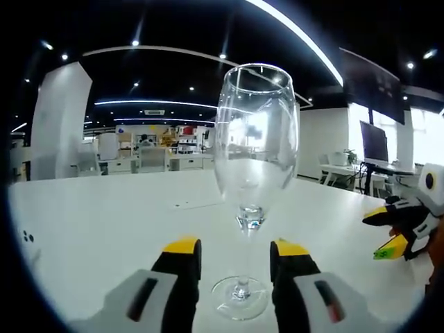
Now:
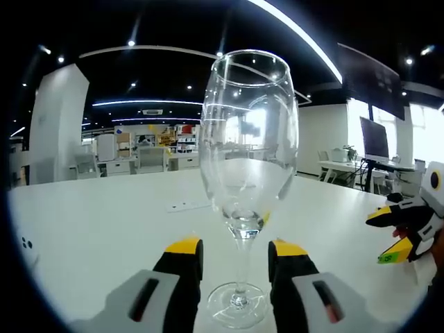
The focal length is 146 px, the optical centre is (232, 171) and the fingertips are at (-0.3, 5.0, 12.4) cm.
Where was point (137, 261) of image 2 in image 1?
[138, 258]
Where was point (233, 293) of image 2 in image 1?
[236, 285]
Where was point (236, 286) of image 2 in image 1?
[238, 279]
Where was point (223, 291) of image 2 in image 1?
[226, 284]
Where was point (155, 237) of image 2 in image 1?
[156, 235]
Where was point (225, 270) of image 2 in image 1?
[228, 263]
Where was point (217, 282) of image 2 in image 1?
[220, 275]
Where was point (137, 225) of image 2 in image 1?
[139, 223]
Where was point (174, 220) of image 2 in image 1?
[175, 218]
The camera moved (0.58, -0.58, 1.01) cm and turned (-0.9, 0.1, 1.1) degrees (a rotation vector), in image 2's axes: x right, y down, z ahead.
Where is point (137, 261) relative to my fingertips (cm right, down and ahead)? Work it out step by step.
Same point in image 1: (138, 258)
Lens distortion: too large to triangulate
Depth by eye ≈ 16.0 cm
Right of the camera ≈ -14.8 cm
Down from the camera ≈ 14.1 cm
Offset = (right, down, depth) − fingertips = (-14.8, 14.1, 16.0) − (-0.3, 5.0, 12.4) = (-14.5, 9.1, 3.6) cm
If I closed now, would that point be between the fingertips? no
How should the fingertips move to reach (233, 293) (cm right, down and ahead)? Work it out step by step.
Same point in image 1: (236, 285)
Lens distortion: too large to triangulate
Depth by eye ≈ 13.2 cm
Right of the camera ≈ 0.1 cm
Down from the camera ≈ 14.8 cm
Offset = (right, down, depth) − fingertips = (0.1, 14.8, 13.2) − (-0.3, 5.0, 12.4) = (0.4, 9.8, 0.8) cm
If I closed now, would that point be between the fingertips? no
